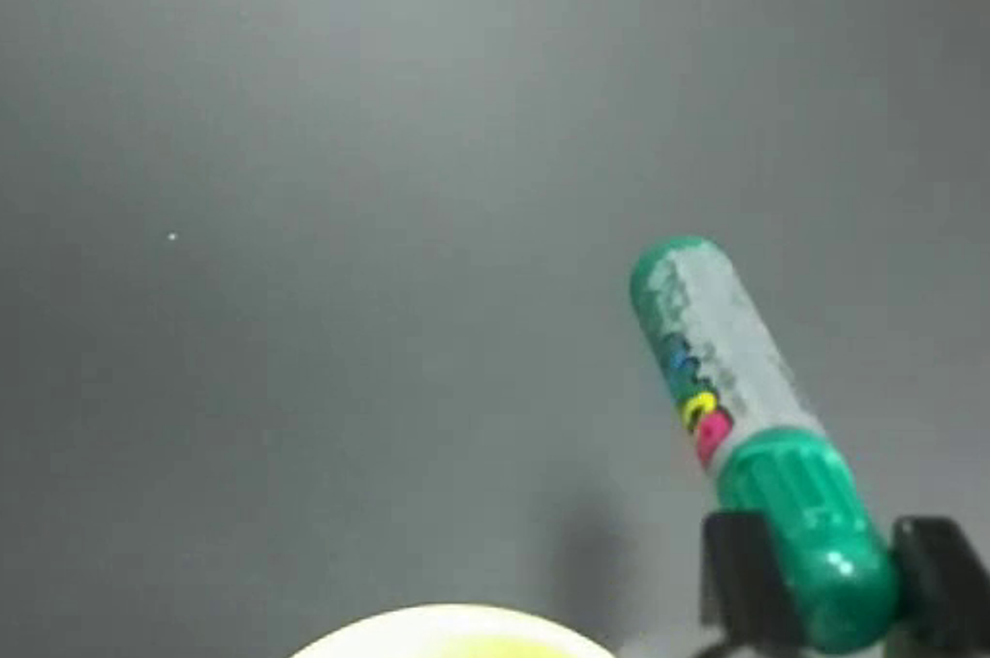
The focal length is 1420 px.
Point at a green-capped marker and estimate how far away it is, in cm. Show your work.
Location: (779, 471)
Opposite edges: (710, 475), (814, 416)
Apparent size = √((814 - 710)² + (475 - 416)²) = 120 px
True size ≈ 1.6 cm
Distance from the camera = focal length · true size / apparent size = 1420 · 1.6 / 120 = 18.9 cm
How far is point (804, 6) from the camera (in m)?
0.39
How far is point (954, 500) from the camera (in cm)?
34.2
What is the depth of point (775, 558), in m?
0.15
